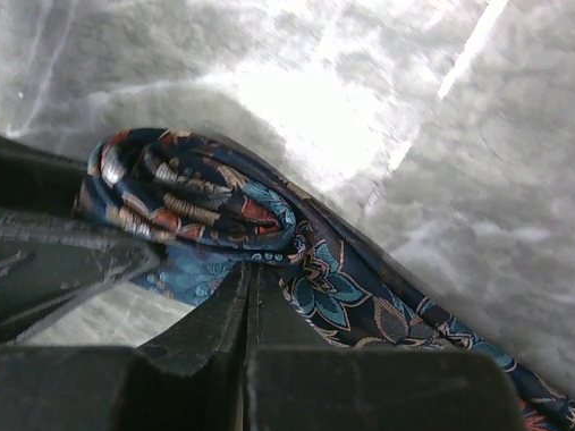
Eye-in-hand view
distance camera the roll at (186, 201)
[1] 319 millimeters [2] 210 millimeters [3] 138 millimeters [4] 485 millimeters

3

Depth of the spot at pixel (290, 73) from the viewer?
[1] 70 millimeters [2] 137 millimeters [3] 269 millimeters [4] 525 millimeters

2

I'd like the distance from the camera to the spot at pixel (429, 286).
[1] 1266 millimeters [2] 610 millimeters [3] 142 millimeters [4] 294 millimeters

3

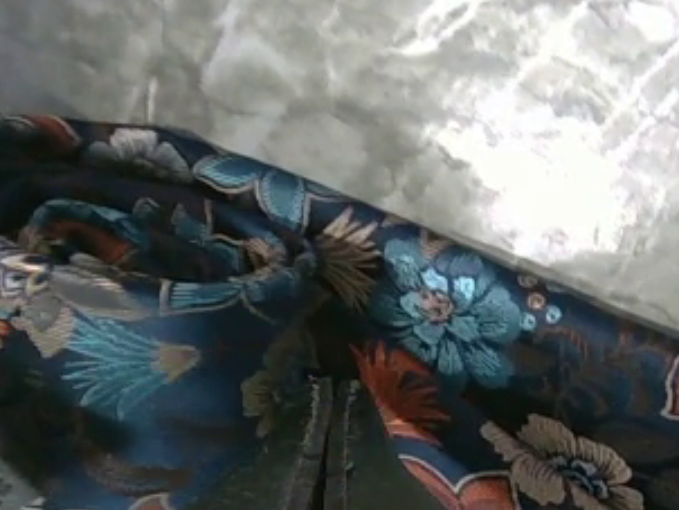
distance camera the spot at pixel (230, 335)
[1] 137 millimeters [2] 242 millimeters

1

Depth of the spot at pixel (549, 223) from the viewer?
[1] 141 millimeters [2] 270 millimeters [3] 517 millimeters

1

I'd like the distance from the camera to the spot at pixel (14, 358).
[1] 138 millimeters [2] 381 millimeters [3] 229 millimeters [4] 633 millimeters

1

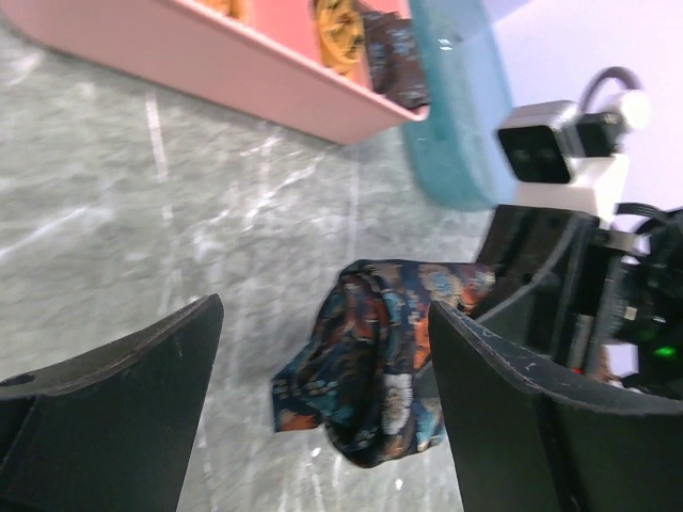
distance camera the roll at (374, 363)
[1] 169 millimeters [2] 92 millimeters

1

Depth of the spot at pixel (158, 130) from the viewer?
[1] 266 millimeters [2] 398 millimeters [3] 178 millimeters [4] 119 millimeters

1

I'd like the distance from the camera to the spot at pixel (189, 139).
[1] 190 millimeters [2] 282 millimeters

2

